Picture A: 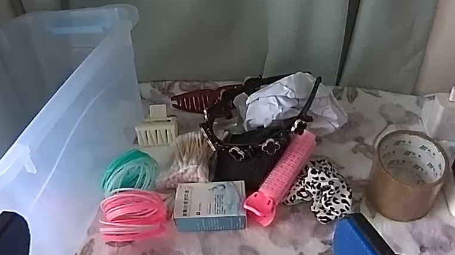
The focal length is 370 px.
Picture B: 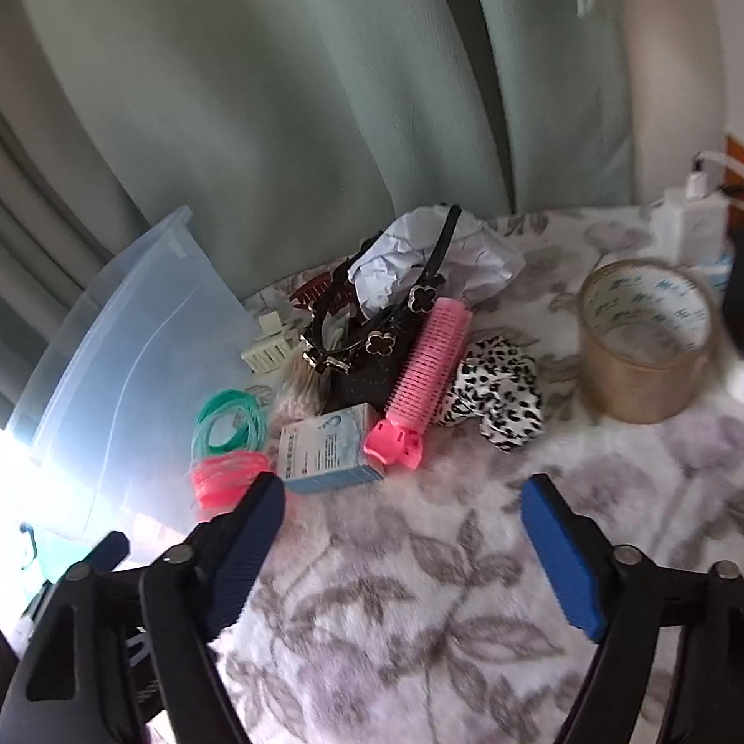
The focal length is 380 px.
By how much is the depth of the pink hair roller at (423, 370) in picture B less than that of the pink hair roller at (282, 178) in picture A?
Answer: 11.4 centimetres.
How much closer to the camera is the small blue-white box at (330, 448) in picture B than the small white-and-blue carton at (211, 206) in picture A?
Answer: 10.6 centimetres.
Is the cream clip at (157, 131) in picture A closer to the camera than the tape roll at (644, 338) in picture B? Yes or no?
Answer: No.
